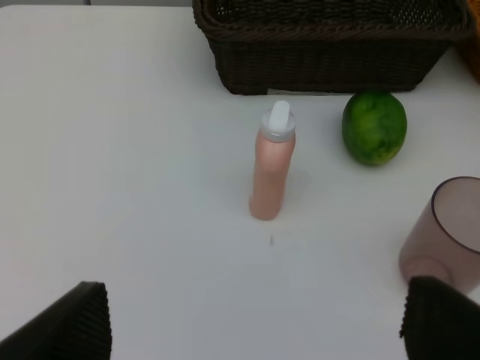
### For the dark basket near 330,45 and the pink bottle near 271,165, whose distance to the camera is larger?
The dark basket

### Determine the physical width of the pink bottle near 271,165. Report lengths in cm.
Roughly 2.9 centimetres

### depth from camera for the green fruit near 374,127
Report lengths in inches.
Roughly 17.4 inches

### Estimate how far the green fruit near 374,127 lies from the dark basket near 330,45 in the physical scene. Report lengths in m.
Roughly 0.100 metres

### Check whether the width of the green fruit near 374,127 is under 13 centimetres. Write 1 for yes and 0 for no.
1

